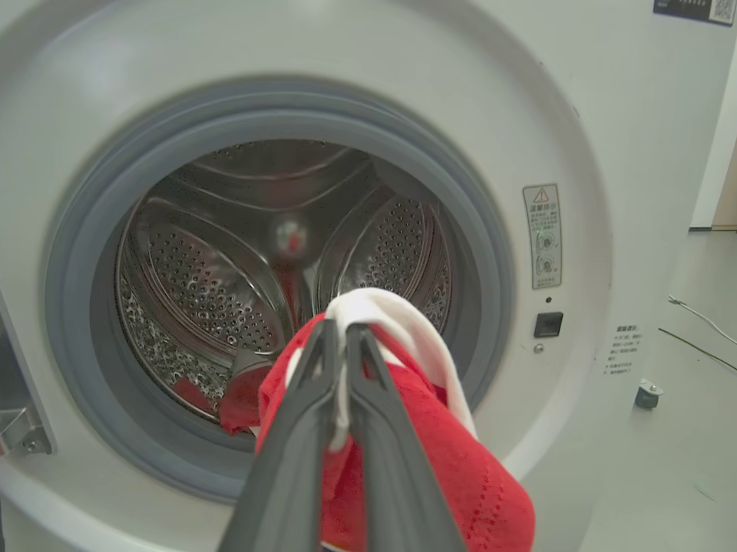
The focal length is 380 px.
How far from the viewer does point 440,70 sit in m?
0.207

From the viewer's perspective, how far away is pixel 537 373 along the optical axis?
293 millimetres

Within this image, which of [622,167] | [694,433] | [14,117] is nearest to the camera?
[14,117]

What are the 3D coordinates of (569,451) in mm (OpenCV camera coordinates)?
(168, 147, 310)

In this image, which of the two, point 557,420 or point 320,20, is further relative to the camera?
point 557,420

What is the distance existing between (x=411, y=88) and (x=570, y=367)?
0.775 ft

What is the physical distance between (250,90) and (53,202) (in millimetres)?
124

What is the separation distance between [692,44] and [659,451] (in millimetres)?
904

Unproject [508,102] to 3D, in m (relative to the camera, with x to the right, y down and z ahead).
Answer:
(0.080, -0.099, 0.220)

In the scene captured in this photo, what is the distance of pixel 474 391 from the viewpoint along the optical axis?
291mm

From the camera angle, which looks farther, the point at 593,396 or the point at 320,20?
the point at 593,396

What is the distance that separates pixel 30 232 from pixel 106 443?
0.158 meters

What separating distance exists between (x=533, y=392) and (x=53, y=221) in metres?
0.346

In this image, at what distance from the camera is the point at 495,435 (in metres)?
0.312

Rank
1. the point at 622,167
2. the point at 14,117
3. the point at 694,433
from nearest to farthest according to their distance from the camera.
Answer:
the point at 14,117 < the point at 622,167 < the point at 694,433

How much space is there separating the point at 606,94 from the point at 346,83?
0.151 m

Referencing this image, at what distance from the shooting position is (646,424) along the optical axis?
88.8 cm

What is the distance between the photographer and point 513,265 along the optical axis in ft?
0.851

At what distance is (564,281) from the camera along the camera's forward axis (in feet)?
0.874

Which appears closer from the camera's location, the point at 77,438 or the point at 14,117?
the point at 14,117

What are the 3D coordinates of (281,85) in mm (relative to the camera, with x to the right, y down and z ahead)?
(-44, -97, 190)

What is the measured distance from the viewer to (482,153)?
22.8 cm

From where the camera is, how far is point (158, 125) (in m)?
0.185
